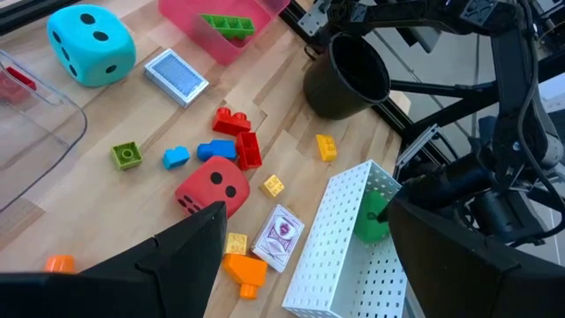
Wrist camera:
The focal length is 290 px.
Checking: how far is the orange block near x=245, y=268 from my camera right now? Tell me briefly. About 43.2 cm from the camera.
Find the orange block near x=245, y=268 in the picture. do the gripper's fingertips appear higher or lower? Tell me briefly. The gripper's fingertips are higher in the picture.
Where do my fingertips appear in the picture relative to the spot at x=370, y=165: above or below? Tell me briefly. In the picture, the fingertips are below the spot at x=370, y=165.
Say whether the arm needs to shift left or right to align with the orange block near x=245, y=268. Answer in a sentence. It's left for the orange block near x=245, y=268.
